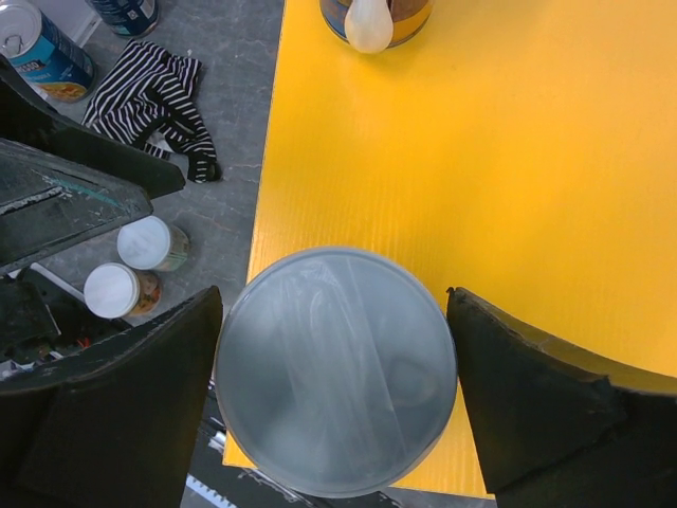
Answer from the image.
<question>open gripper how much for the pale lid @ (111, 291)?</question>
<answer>0.07 metres.</answer>
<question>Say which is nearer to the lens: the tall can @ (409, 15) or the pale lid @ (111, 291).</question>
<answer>The tall can.</answer>
